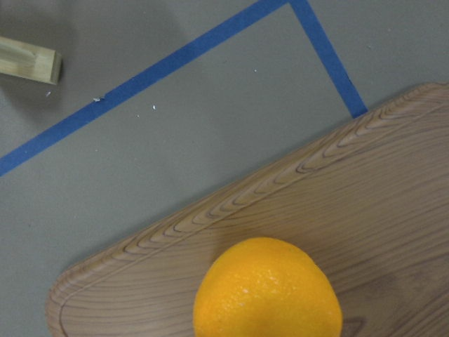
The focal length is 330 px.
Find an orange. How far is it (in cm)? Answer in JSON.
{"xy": [266, 290], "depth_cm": 14.5}
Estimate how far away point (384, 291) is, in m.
0.194
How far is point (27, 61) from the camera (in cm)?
18.1
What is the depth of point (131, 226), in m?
0.209
